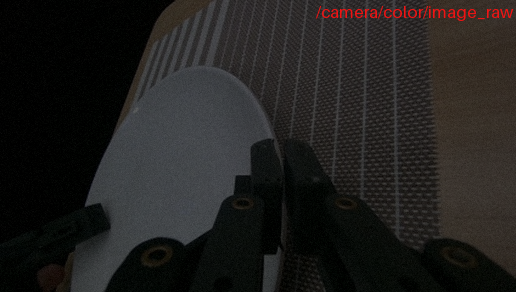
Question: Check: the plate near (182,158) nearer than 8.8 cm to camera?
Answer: no

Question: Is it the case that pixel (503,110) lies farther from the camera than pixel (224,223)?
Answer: yes

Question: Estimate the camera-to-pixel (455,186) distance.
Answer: 8.6 cm

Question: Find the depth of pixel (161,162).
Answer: 20.9 cm

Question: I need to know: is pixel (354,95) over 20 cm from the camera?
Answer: no

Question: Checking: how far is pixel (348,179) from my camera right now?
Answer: 11.0 cm

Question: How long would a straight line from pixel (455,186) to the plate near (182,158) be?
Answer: 16.0 cm

